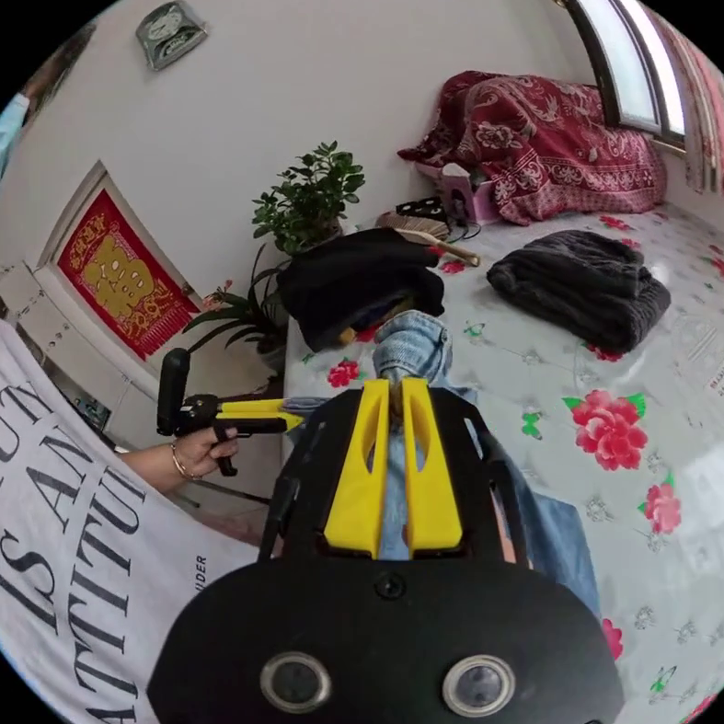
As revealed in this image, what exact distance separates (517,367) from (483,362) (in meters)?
0.07

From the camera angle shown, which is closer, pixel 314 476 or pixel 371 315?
pixel 314 476

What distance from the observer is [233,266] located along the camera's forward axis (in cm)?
120.5

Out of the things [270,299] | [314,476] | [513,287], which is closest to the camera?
[314,476]

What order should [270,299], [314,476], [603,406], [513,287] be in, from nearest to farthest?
[314,476] → [603,406] → [513,287] → [270,299]

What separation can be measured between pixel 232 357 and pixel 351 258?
1389 millimetres

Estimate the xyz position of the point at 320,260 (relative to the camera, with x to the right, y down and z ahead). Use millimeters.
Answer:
(-98, -235, 580)

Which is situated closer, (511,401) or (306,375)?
(511,401)

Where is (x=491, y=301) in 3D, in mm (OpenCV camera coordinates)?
(319, -156, 589)

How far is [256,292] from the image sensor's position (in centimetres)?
122.0

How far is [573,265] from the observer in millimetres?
417

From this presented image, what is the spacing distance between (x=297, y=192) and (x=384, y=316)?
0.56 m

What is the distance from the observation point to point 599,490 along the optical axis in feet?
0.80

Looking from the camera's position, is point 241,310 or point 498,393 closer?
point 498,393

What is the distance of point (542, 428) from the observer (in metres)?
0.35

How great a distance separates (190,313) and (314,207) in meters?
1.13

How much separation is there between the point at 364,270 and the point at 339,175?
16.17 inches

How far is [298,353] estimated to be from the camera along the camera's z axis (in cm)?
72.6

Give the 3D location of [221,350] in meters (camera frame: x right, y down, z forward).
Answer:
(-0.928, -0.092, 1.583)

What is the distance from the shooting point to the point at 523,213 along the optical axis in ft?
2.65

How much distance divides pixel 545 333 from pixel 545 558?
428 millimetres

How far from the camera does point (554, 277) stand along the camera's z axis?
0.46 m

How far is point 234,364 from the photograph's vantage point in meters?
1.67
